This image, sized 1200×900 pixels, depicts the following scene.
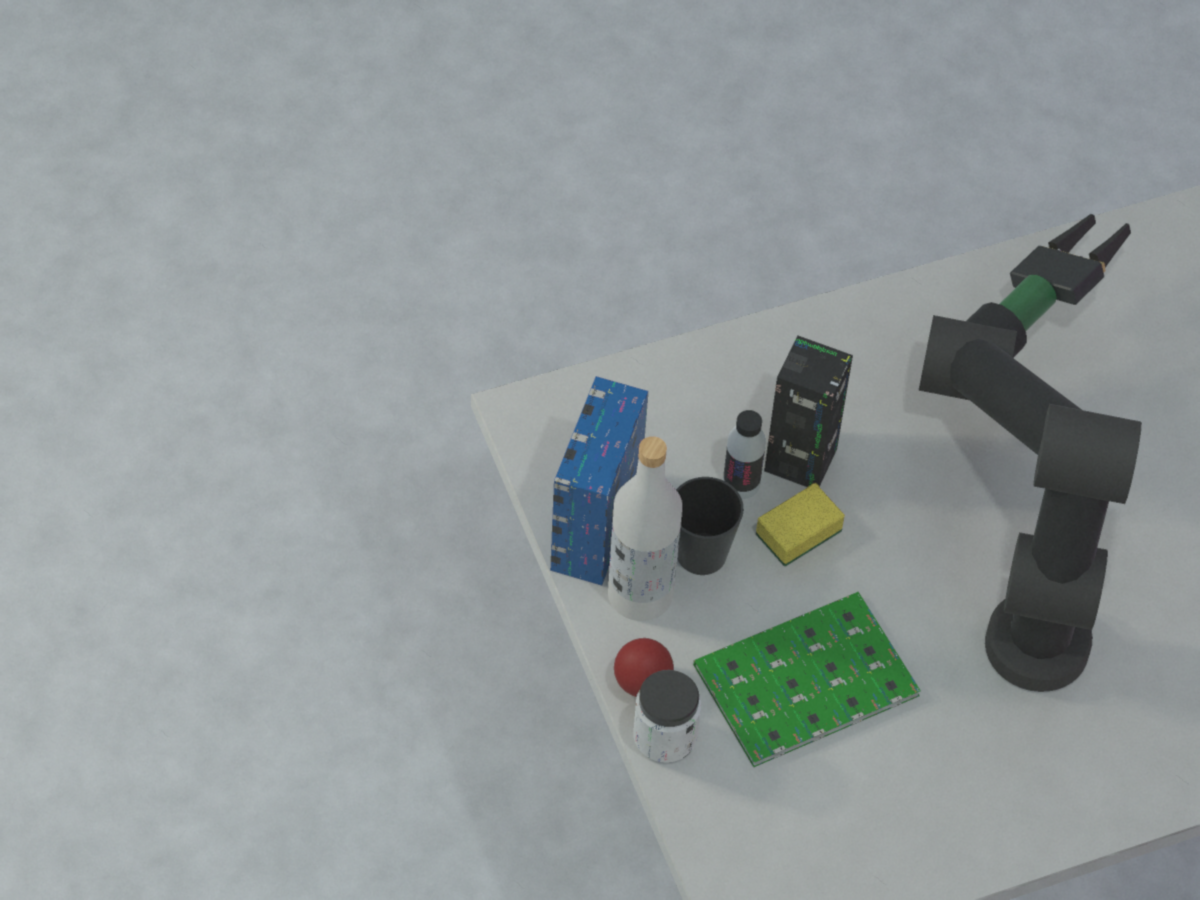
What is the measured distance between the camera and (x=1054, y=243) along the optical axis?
12.863ft

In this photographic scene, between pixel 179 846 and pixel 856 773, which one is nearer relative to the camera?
pixel 856 773

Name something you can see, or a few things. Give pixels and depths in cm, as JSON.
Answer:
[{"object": "book", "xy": [806, 678], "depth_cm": 369.5}, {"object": "sponge", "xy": [800, 524], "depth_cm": 378.4}]

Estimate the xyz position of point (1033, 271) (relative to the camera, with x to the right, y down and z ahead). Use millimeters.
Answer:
(520, -214, 3891)

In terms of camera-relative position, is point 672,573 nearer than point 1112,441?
No

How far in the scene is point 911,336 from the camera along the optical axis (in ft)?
13.081

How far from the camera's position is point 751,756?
363.6cm

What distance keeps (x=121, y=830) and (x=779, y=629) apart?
3.351ft

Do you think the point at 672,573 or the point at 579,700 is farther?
the point at 579,700

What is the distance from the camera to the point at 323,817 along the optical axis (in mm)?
4266

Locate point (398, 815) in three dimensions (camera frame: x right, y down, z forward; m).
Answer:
(-0.265, 0.481, 4.271)

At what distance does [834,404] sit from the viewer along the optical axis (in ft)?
12.220

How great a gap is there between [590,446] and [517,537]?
2.915 feet

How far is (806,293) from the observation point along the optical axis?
15.671ft

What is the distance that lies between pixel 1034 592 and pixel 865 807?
1.003 feet

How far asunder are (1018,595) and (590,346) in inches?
49.60

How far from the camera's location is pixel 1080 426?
11.357ft

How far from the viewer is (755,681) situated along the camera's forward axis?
12.109ft
